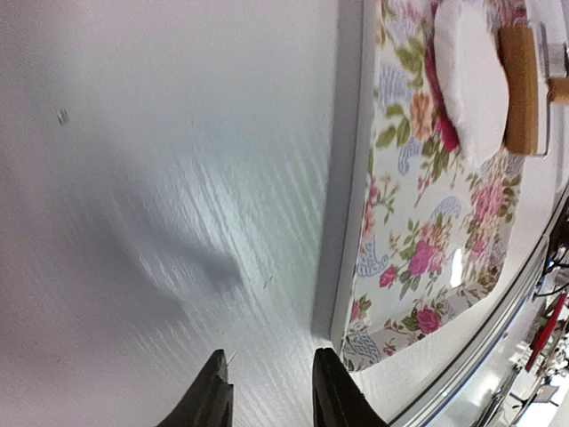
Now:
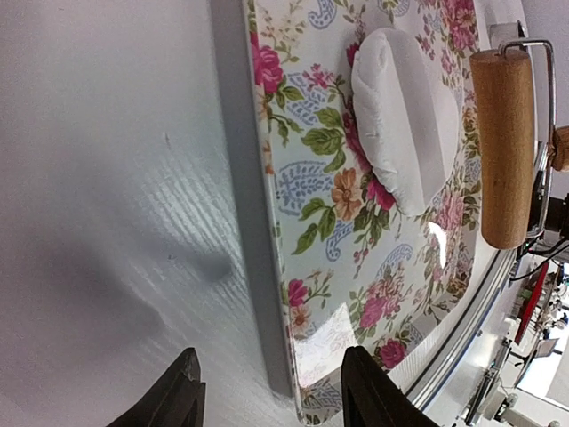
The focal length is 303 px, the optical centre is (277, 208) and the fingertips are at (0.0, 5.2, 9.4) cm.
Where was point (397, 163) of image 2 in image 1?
[465, 98]
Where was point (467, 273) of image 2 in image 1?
[498, 268]
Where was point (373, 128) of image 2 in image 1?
[450, 60]
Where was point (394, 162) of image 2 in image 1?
[463, 96]
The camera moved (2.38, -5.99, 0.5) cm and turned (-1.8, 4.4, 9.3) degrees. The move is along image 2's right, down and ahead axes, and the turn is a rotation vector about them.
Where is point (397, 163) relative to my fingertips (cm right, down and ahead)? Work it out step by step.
In image 1: (465, 98)
Lens distortion: too large to triangulate
Depth ≈ 14.4 cm
Right of the camera ≈ 6.1 cm
Down from the camera ≈ -2.3 cm
From the fingertips = (right, down, depth) - fingertips = (6.1, -2.3, 14.4) - (0.0, 5.2, 9.4) = (6.1, -7.5, 5.0) cm
Between the fingers? no
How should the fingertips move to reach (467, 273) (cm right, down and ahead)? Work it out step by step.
In image 1: (498, 268)
Lens distortion: too large to triangulate
Depth ≈ 24.5 cm
Right of the camera ≈ 18.1 cm
Down from the camera ≈ 6.2 cm
From the fingertips = (right, down, depth) - fingertips = (18.1, 6.2, 24.5) - (0.0, 5.2, 9.4) = (18.1, 1.0, 15.1) cm
Between the fingers? no
